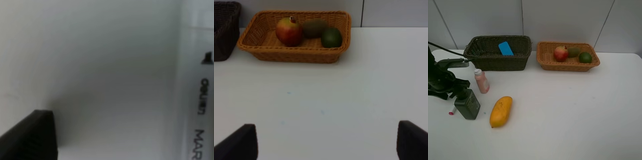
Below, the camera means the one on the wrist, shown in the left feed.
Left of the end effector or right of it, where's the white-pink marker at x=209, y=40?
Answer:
Going by the photo, right.
